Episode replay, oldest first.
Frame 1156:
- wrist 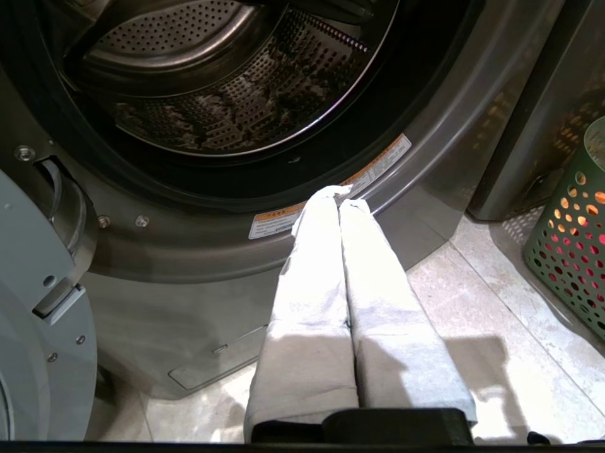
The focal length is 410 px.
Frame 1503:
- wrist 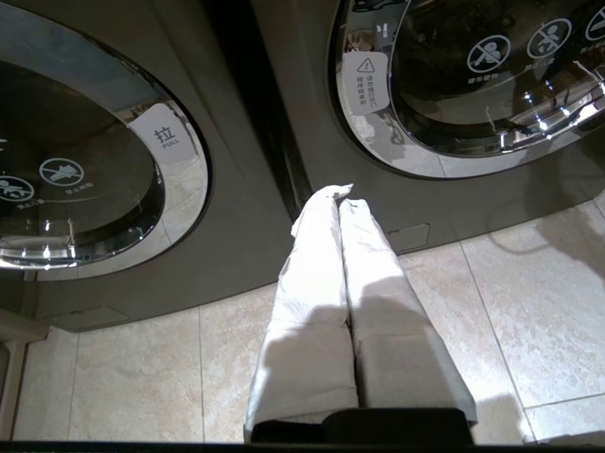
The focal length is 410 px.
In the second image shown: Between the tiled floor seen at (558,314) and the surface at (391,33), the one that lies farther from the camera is the tiled floor seen at (558,314).
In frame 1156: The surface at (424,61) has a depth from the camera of 0.51 m.
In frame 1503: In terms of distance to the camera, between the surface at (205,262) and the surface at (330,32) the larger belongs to the surface at (205,262).
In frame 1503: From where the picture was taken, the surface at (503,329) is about 0.90 m away.
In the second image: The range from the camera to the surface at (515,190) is 0.85 m.
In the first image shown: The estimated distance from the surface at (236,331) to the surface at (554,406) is 0.55 m.
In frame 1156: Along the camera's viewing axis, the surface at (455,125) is 0.54 m out.
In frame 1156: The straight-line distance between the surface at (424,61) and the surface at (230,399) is 0.62 m.
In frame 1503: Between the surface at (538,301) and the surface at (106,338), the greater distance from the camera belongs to the surface at (106,338).
